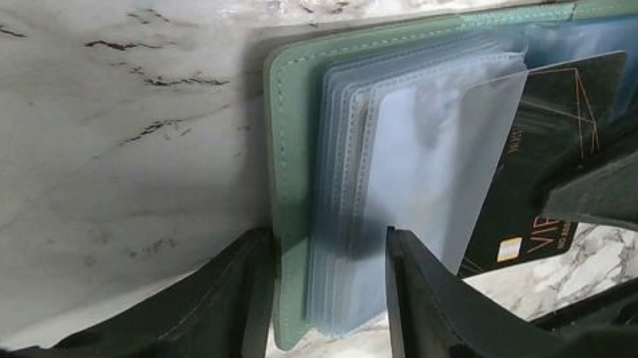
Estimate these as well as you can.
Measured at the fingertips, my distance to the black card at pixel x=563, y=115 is 3.2 inches.
